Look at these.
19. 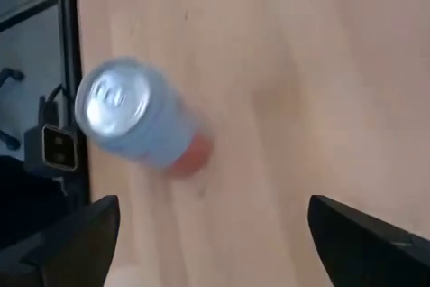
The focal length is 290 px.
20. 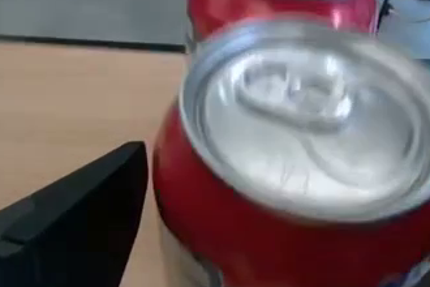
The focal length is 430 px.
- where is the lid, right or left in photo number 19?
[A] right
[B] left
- [B]
